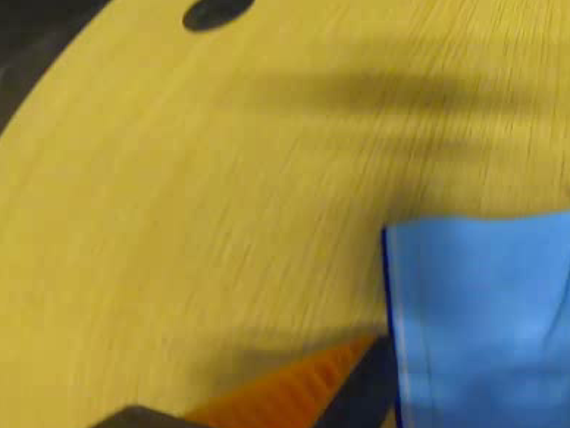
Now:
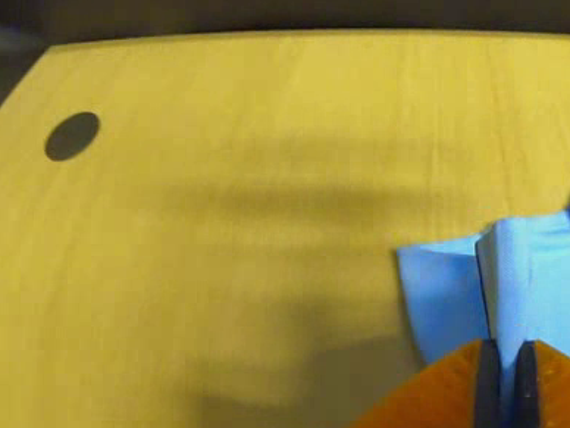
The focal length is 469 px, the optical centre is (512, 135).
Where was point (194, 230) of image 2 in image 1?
[369, 124]
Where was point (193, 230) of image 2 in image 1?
[367, 123]
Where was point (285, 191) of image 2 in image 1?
[498, 85]
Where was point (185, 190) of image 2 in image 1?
[357, 77]
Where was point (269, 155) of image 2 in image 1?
[472, 43]
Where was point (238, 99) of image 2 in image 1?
out of view
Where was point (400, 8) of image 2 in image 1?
out of view
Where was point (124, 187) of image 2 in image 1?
[266, 72]
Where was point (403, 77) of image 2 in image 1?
out of view
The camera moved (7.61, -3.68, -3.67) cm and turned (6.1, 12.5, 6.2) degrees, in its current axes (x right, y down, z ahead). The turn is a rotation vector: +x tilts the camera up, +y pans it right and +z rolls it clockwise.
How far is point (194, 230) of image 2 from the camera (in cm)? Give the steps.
In image 1: (369, 124)
Lens distortion: too large to triangulate
Depth ≈ 21.5 cm
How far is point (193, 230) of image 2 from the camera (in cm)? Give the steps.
In image 1: (367, 123)
Lens distortion: too large to triangulate
Depth ≈ 21.4 cm
